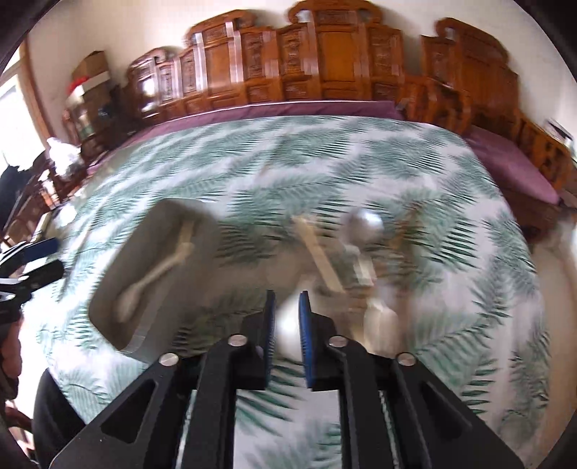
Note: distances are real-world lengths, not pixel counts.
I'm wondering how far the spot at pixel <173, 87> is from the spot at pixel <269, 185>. ~1.492 metres
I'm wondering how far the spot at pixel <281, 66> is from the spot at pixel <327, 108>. ~0.418 metres
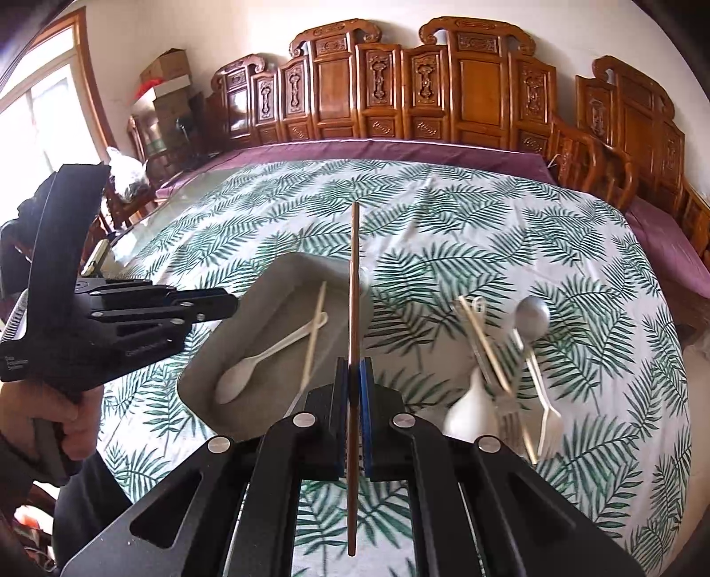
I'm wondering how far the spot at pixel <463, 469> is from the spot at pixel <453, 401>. ~0.177 metres
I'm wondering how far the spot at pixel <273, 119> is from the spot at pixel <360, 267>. ~1.461 metres
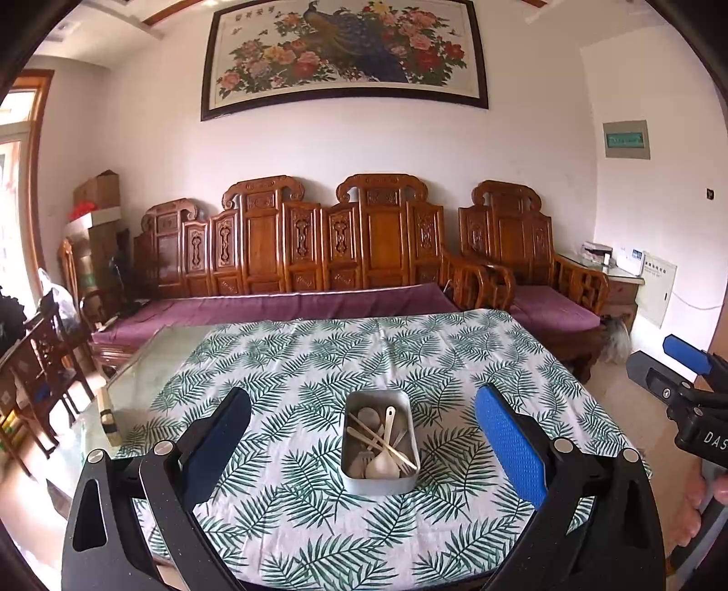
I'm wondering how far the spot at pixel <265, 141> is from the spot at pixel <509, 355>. ~1.658 metres
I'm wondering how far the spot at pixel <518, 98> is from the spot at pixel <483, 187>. ~0.783 metres
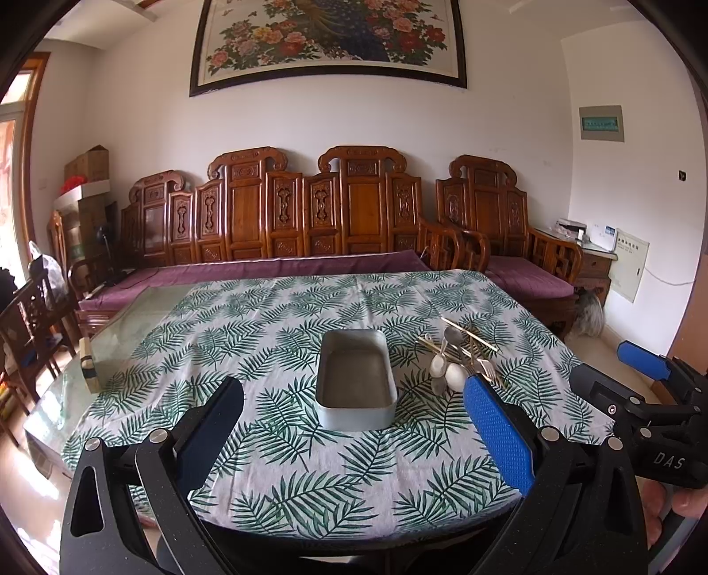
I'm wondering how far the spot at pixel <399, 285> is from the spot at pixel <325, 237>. ~0.805 metres
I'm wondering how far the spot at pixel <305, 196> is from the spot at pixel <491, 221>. ~1.191 metres
